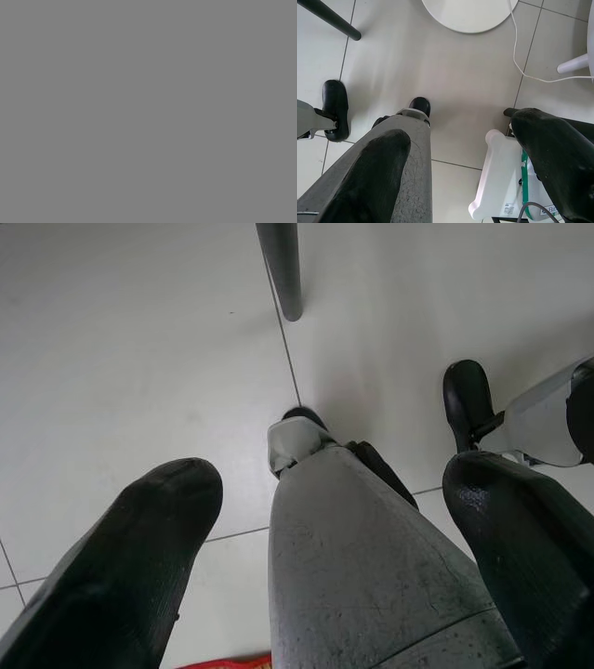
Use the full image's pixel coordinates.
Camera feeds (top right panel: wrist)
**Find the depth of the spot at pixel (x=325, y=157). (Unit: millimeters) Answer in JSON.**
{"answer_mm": 611}

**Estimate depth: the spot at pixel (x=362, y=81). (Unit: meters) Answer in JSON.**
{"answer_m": 0.591}

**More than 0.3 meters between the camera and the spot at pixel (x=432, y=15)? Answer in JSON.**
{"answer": true}

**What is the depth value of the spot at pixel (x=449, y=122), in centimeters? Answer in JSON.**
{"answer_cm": 62.2}

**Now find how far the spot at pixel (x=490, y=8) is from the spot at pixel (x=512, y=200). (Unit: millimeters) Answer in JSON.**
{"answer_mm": 535}

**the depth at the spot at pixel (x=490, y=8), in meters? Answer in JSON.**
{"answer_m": 0.574}

